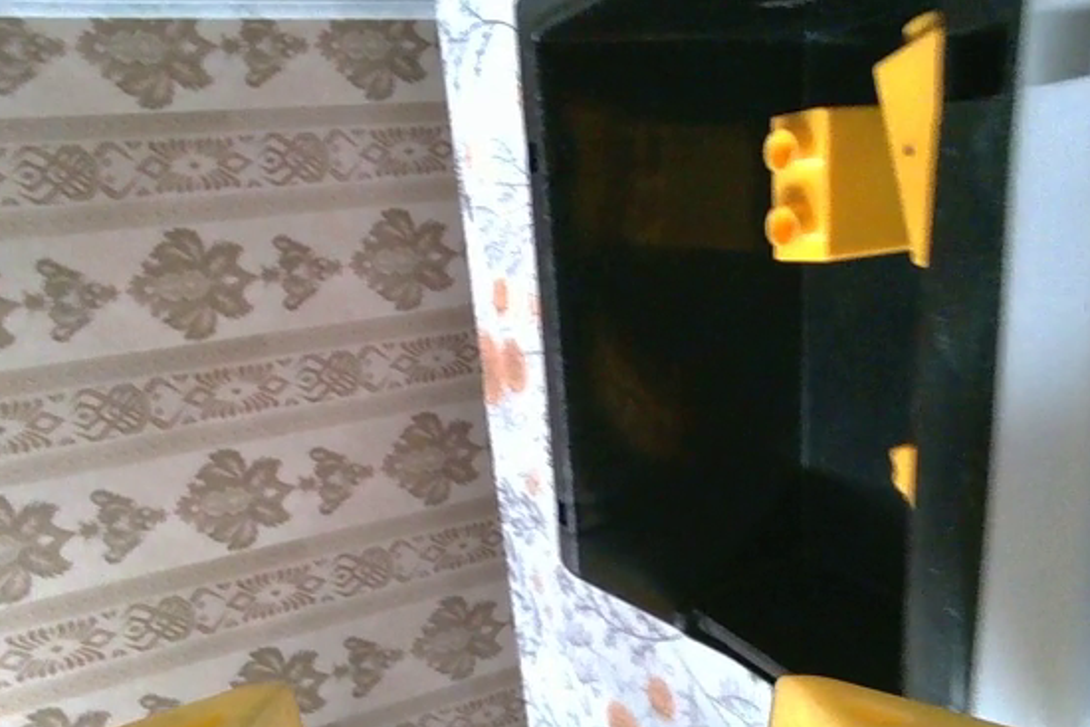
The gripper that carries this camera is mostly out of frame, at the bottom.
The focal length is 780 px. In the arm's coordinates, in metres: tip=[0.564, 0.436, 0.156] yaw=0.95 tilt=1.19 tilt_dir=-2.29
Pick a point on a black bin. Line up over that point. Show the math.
Black bin: at (551, 242)
Going straight down, the gripper lands: right of the picture
Offset right in the picture ~ -0.098 m
Offset up in the picture ~ 0.042 m
Picture right, in the arm's axes = (cos(yaw), sin(yaw)) = (cos(0.95), sin(0.95)) = (0.582, 0.813)
Picture up, in the arm's axes = (-sin(yaw), cos(yaw)) = (-0.813, 0.582)
Move = offset right * picture right + offset up * picture up = -0.098 * (0.582, 0.813) + 0.042 * (-0.813, 0.582) = (-0.091, -0.055) m
New position = tip + move = (0.564, 0.436) + (-0.091, -0.055) = (0.473, 0.381) m
Distance to move = sqrt((-0.091)**2 + (-0.055)**2) = 0.106 m
Lined up to begin with (within 0.02 m)? 0.106 >= 0.02, so no
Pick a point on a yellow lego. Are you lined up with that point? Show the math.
Yellow lego: at (839, 183)
Going straight down, the gripper lands: right of the picture
Offset right in the picture ~ -0.061 m
Offset up in the picture ~ 0.056 m
Picture right, in the arm's axes = (cos(yaw), sin(yaw)) = (cos(0.95), sin(0.95)) = (0.582, 0.813)
Picture up, in the arm's axes = (-sin(yaw), cos(yaw)) = (-0.813, 0.582)
Move = offset right * picture right + offset up * picture up = -0.061 * (0.582, 0.813) + 0.056 * (-0.813, 0.582) = (-0.081, -0.017) m
New position = tip + move = (0.564, 0.436) + (-0.081, -0.017) = (0.483, 0.419) m
Distance to move = sqrt((-0.081)**2 + (-0.017)**2) = 0.083 m
Lined up (within 0.02 m)? 0.083 >= 0.02, so no
